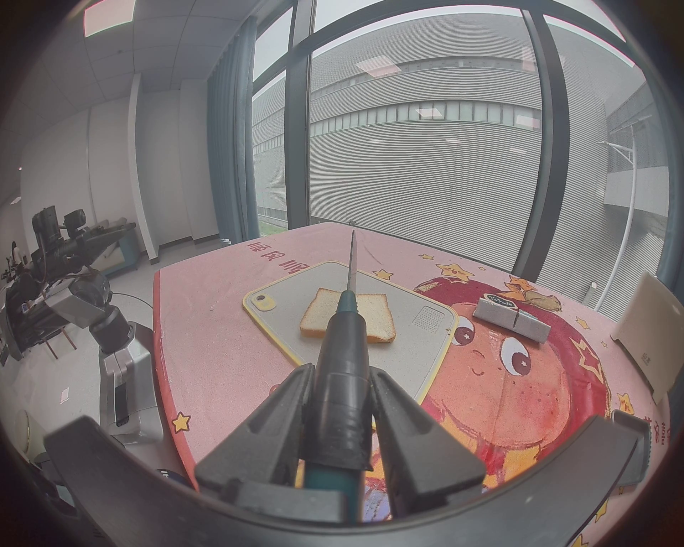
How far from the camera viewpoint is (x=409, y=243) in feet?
1.663

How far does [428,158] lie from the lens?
74.8 cm

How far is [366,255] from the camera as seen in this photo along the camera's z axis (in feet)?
1.375

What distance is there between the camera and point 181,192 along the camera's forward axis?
2281 mm

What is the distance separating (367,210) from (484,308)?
0.983 m

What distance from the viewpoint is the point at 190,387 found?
128 millimetres

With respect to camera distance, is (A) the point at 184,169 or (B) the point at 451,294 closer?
(B) the point at 451,294

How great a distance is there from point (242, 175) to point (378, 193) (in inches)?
53.51

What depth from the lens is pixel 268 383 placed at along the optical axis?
0.485ft

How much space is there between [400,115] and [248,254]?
3.211 feet

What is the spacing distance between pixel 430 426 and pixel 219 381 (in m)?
0.182

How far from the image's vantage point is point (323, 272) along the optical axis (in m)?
0.333

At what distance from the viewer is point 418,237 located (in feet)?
3.063

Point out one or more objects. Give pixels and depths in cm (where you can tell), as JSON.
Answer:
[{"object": "grey cutting board", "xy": [416, 335], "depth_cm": 20.1}, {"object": "knife", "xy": [351, 265]}, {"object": "white toaster", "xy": [651, 335]}]

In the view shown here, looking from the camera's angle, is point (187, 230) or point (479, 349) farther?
point (187, 230)

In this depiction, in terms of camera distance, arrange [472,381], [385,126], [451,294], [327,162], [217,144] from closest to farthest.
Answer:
[472,381] → [451,294] → [385,126] → [327,162] → [217,144]

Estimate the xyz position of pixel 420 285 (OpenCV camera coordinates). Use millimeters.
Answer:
(140, 22, 309)

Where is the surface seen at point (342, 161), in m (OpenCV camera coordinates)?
(0.013, -0.723, 1.087)
